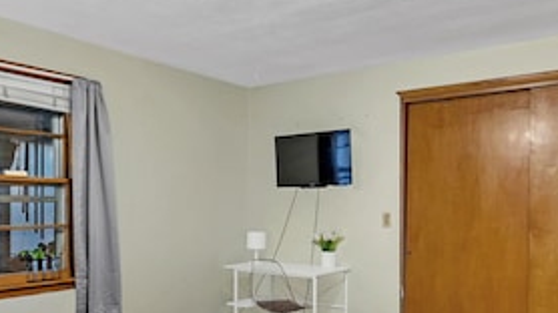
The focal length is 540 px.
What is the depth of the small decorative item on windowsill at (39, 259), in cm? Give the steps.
Edges: (16, 257), (57, 257)
Actual size ~ 26.7 cm
Size in the image = 57 - 16 = 41 px
Distance from the camera = focal length * actual size / size in the image = 540 * 26.7 / 41 = 351.7 cm
